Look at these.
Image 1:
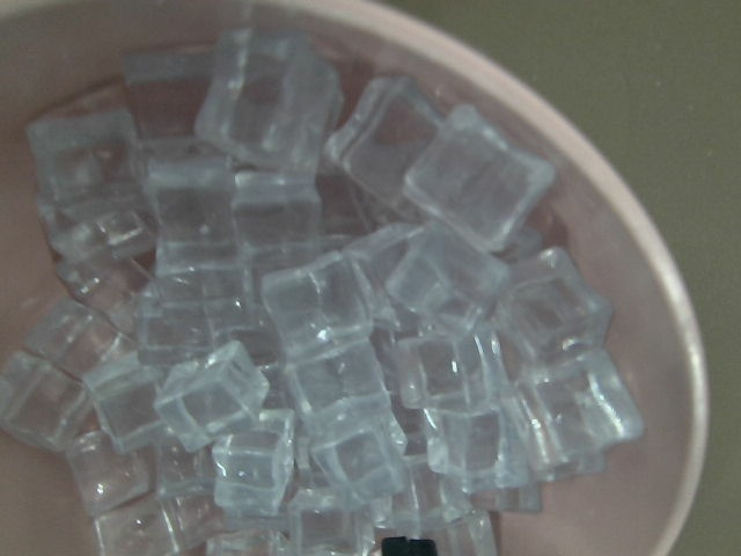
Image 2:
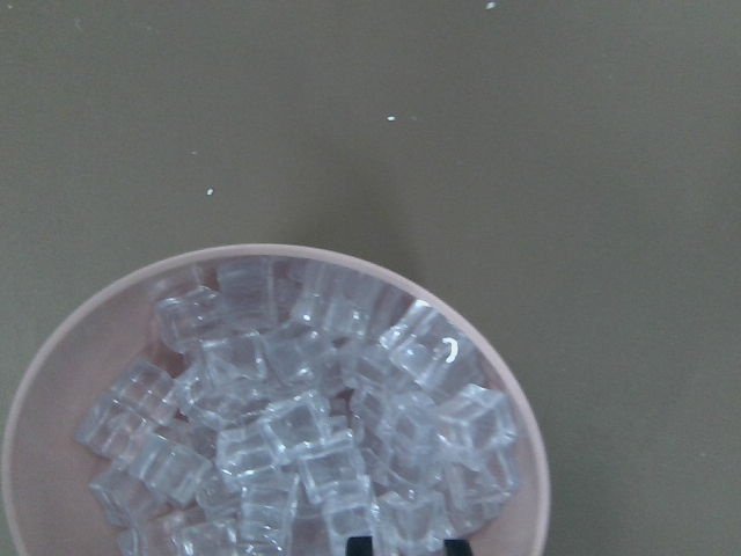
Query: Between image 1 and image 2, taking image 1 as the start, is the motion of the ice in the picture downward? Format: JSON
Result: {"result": "yes"}
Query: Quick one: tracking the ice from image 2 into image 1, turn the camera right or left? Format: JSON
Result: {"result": "right"}
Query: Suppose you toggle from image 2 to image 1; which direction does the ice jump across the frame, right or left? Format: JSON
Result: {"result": "right"}
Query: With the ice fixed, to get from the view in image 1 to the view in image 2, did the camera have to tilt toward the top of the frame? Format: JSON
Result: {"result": "yes"}
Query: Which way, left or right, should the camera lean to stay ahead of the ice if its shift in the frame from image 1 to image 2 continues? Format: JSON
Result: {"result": "left"}
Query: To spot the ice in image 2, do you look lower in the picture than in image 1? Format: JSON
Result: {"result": "yes"}
